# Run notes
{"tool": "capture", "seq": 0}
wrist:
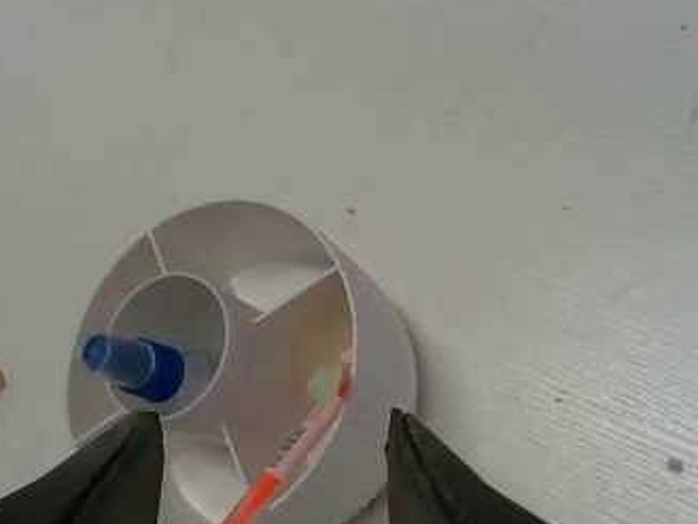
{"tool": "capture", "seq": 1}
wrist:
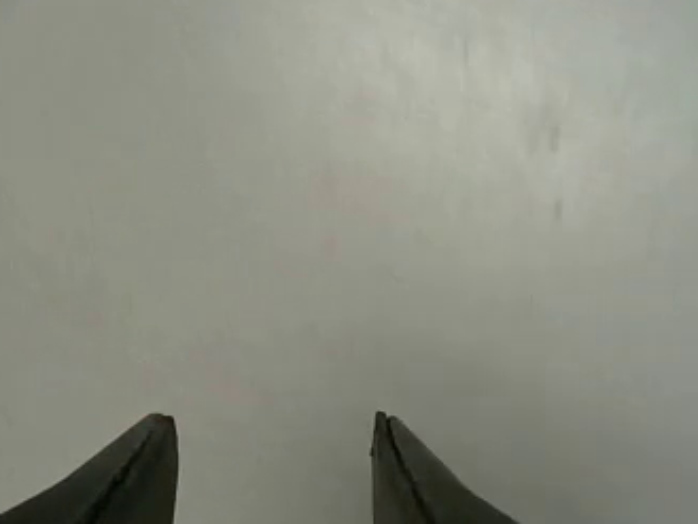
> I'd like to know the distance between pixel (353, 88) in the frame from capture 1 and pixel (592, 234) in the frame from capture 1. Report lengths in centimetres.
9.3 cm.
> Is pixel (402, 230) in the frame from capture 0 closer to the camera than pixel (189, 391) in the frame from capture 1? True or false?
False.
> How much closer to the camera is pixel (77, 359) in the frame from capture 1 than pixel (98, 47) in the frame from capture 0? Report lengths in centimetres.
29.0 cm.
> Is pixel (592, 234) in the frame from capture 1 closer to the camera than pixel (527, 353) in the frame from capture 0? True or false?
True.
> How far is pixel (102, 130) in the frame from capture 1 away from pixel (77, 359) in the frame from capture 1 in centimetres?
8.6 cm.
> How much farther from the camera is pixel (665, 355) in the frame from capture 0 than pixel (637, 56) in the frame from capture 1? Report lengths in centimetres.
9.0 cm.
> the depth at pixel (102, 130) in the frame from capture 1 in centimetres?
30.5 cm.
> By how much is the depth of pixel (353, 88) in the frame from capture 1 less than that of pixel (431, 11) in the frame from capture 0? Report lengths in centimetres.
19.3 cm.
